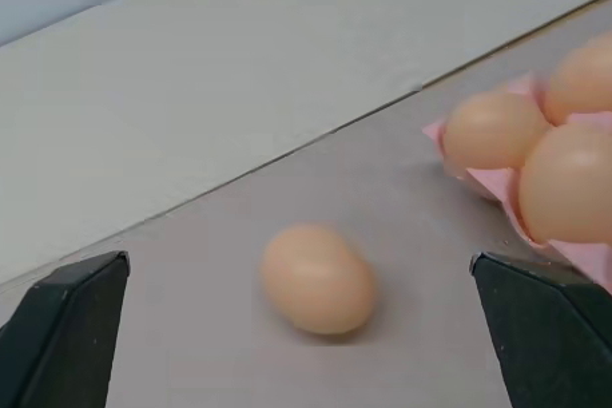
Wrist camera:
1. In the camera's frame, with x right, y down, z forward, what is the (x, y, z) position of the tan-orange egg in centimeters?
(2.3, 1.2, 17.7)
